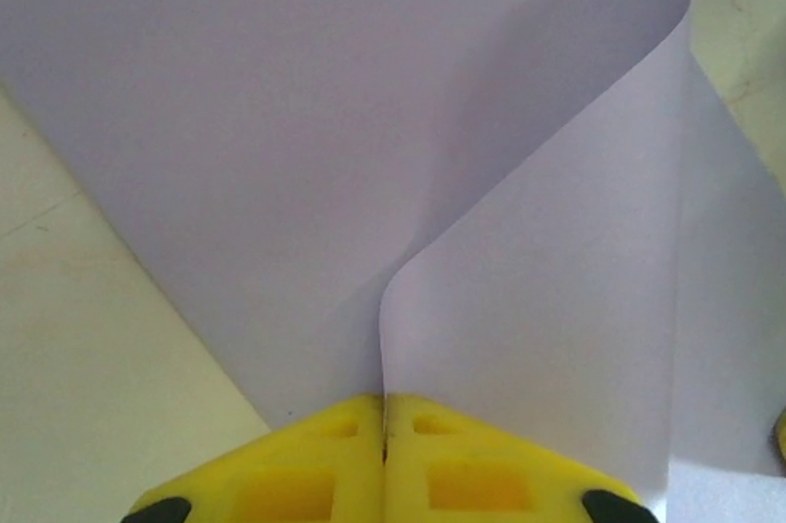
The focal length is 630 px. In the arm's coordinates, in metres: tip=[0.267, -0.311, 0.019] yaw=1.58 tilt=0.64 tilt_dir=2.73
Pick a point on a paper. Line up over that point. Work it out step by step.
Paper: pixel (345, 56)
Spot straight below the gripper: (380, 423)
Offset right in the picture ≈ -0.005 m
Offset up in the picture ≈ 0.056 m
Picture right, in the arm's axes = (cos(yaw), sin(yaw)) = (cos(1.58), sin(1.58)) = (-0.009, 1.000)
Picture up, in the arm's axes = (-sin(yaw), cos(yaw)) = (-1.000, -0.009)
Move = offset right × picture right + offset up × picture up = -0.005 × (-0.009, 1.000) + 0.056 × (-1.000, -0.009) = (-0.056, -0.006) m
Target = tip + move = (0.267, -0.311) + (-0.056, -0.006) = (0.211, -0.317) m
Distance to move = √((-0.056)² + (-0.006)²) = 0.056 m
Already lined up (within 0.02 m)? 0.056 ≥ 0.02, so no
